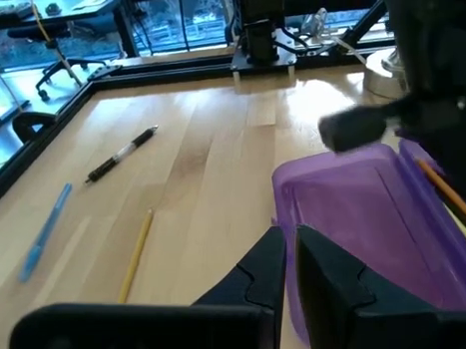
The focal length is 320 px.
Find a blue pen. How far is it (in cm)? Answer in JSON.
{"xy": [36, 250], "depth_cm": 36.0}
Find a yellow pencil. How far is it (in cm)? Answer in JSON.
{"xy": [138, 250], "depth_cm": 34.0}
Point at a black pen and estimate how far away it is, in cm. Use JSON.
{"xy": [96, 174], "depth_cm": 44.5}
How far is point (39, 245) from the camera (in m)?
0.366
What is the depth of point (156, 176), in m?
0.435
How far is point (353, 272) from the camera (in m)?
0.070
